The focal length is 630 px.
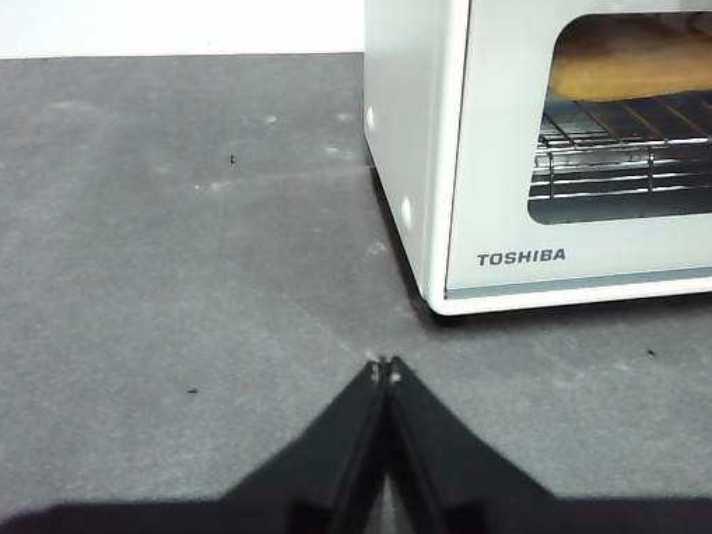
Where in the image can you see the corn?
(641, 59)

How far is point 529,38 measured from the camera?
0.711ft

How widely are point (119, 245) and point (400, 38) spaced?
0.20m

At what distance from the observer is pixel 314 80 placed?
62.9 cm

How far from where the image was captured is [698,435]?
260mm

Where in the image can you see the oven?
[599, 111]

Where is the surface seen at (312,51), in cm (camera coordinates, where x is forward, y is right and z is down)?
(70.9, -4.8, -24.2)

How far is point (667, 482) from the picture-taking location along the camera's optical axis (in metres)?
0.24

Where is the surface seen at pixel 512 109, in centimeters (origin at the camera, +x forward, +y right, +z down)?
(23.2, 5.8, -5.8)

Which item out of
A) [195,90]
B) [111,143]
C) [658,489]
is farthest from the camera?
[195,90]

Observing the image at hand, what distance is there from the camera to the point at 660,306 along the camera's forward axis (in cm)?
33.1

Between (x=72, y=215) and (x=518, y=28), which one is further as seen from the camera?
(x=72, y=215)

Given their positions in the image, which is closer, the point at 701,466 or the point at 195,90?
the point at 701,466

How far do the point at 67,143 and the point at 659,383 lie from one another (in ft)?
1.46

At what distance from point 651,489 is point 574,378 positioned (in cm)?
6.0

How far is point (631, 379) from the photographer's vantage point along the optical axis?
0.29m

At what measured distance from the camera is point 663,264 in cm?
28.7

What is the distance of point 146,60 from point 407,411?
0.66 meters

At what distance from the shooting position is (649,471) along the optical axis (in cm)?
24.7
